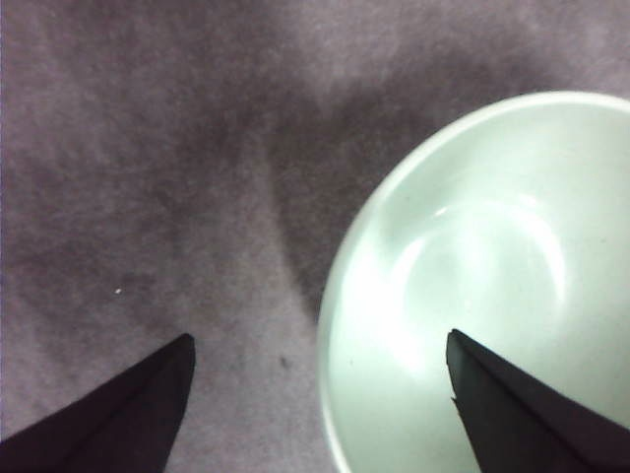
- side shift to align with the plate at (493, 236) (cm): right: 6.2
- up-down alignment to the plate, tool frame (cm): up: 1.3
